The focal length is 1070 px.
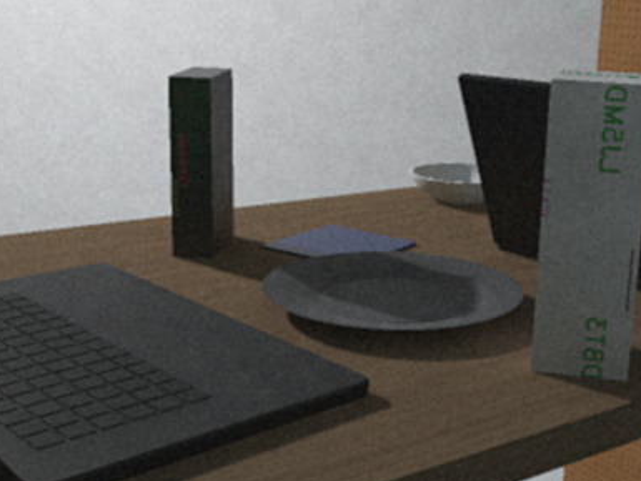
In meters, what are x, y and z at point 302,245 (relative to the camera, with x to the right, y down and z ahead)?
(-0.017, 0.005, 1.040)

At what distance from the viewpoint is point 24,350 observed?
73.5 cm

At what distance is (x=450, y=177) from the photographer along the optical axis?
131.1 centimetres

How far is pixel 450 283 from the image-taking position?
913 mm

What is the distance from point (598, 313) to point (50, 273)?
1.496 ft

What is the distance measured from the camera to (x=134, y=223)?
1.12m

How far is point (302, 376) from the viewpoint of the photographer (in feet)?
2.27

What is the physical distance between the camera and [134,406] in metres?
0.65

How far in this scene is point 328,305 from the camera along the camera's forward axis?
860 millimetres

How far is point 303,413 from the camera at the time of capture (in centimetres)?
65.6

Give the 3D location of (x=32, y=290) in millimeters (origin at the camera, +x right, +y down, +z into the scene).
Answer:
(-224, 39, 865)

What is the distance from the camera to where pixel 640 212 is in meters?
0.68

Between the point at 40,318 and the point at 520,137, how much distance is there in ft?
1.40

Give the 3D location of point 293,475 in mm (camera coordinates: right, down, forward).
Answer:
(-14, 129, 587)
